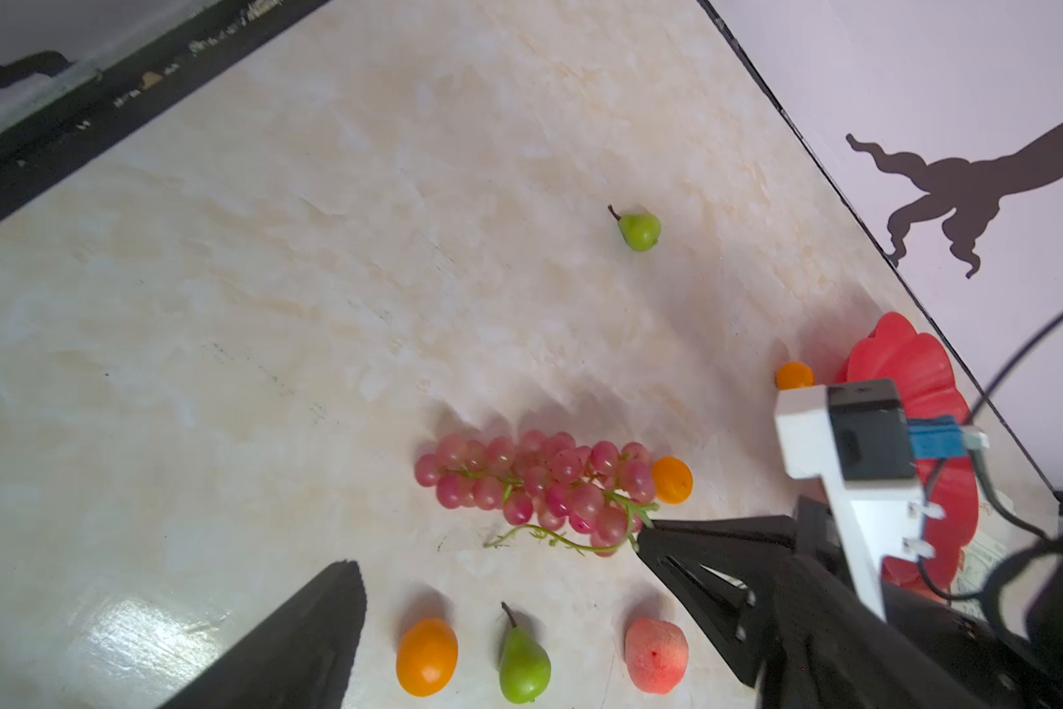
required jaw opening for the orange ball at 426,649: 1.2 in
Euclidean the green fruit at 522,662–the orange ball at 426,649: 2.3 in
